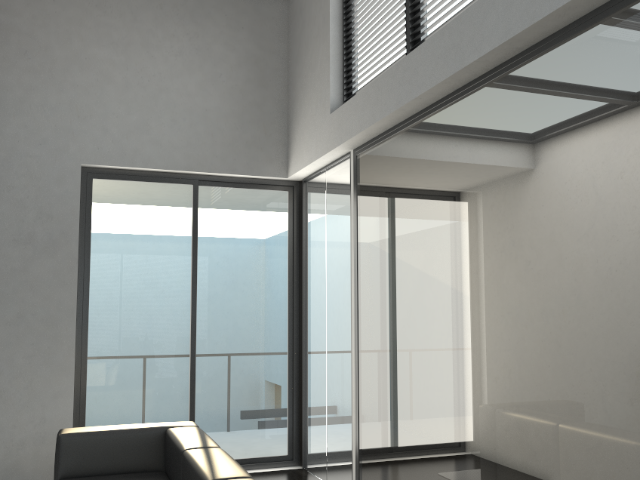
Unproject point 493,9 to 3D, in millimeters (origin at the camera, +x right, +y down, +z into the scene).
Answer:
(840, -1119, 3264)

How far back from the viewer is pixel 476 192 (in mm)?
3617

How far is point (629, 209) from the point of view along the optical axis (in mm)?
2614

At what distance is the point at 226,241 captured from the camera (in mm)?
6241

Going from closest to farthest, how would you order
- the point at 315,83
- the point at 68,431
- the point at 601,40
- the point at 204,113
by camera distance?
1. the point at 601,40
2. the point at 68,431
3. the point at 315,83
4. the point at 204,113

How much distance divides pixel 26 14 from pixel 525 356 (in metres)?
4.96

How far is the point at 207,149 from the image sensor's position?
6136mm

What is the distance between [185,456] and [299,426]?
2699 mm

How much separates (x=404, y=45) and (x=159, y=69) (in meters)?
2.55

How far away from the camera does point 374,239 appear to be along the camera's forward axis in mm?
4832

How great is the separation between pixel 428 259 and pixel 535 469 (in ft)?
4.66

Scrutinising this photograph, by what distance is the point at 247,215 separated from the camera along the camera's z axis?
249 inches

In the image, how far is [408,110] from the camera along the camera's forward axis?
4238 mm

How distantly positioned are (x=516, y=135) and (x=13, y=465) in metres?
4.60

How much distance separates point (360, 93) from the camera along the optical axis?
4.78 m

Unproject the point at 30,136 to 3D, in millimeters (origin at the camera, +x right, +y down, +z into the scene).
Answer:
(-2430, -865, 5625)

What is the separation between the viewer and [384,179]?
4713mm

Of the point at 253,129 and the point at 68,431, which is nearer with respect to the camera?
the point at 68,431

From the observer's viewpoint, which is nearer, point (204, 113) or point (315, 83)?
point (315, 83)

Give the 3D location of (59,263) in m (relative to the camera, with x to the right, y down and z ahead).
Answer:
(-2.19, 0.19, 5.60)

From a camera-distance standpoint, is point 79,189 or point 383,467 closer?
point 383,467

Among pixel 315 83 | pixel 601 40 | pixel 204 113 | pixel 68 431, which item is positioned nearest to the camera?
pixel 601 40

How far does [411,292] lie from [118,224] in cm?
291
